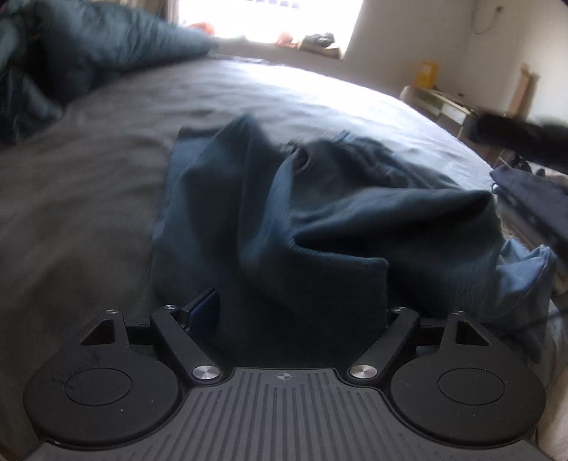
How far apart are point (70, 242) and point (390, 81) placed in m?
2.424

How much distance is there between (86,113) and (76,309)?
43.2cm

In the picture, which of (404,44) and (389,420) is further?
(404,44)

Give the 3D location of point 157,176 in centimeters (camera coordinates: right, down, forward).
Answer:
(-12.8, -5.4, 23.8)

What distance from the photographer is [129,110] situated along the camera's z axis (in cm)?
38.4

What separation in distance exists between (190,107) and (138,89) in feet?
0.736

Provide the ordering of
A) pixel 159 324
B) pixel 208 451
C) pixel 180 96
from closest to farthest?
pixel 208 451 → pixel 159 324 → pixel 180 96

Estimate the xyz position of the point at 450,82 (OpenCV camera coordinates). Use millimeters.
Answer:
(1535, -1375, 1818)

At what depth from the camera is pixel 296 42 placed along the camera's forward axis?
188.2 centimetres

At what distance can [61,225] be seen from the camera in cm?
15.4

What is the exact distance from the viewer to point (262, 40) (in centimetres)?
188.9

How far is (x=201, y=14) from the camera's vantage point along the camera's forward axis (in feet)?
5.153

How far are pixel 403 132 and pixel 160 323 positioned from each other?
74.5 centimetres

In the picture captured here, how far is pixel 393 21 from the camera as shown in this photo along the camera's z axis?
1525 millimetres

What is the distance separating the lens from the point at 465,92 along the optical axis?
172.7 cm

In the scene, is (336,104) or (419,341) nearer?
(419,341)

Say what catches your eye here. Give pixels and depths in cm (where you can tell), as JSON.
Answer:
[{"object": "jeans", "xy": [320, 227]}, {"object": "bed", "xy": [107, 160], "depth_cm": 24.4}]

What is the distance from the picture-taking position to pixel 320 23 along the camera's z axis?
1.785 metres
